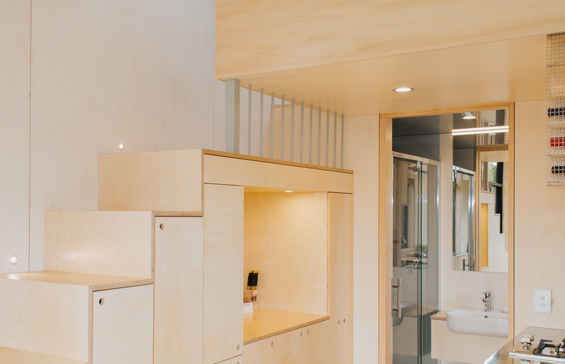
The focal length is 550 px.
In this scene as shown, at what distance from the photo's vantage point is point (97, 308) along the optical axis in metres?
1.73

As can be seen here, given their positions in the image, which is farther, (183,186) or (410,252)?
(410,252)

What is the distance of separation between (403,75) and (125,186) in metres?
1.28

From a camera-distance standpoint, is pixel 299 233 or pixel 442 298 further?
pixel 442 298

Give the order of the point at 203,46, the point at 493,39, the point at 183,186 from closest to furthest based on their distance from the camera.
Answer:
1. the point at 493,39
2. the point at 183,186
3. the point at 203,46

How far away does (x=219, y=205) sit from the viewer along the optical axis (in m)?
2.34

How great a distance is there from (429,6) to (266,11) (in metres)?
0.68

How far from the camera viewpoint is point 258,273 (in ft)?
10.7

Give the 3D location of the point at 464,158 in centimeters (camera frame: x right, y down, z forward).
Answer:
(157, -20, 480)

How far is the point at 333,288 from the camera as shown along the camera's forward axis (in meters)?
3.17

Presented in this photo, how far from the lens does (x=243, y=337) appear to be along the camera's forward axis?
251 cm

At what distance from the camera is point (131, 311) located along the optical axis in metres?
1.87

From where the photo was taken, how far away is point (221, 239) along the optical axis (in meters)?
2.35

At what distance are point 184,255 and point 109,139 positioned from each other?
80cm

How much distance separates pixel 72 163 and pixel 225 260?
781 mm

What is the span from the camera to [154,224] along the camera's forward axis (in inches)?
77.6

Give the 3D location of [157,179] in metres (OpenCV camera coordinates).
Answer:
(-0.52, -0.01, 2.28)

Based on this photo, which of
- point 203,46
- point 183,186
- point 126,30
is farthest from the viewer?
point 203,46

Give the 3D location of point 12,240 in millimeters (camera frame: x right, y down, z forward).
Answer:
(-1042, 227, 2119)

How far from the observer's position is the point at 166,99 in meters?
2.97

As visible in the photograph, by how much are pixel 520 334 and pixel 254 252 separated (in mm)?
1499

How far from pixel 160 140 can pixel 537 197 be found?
78.6 inches
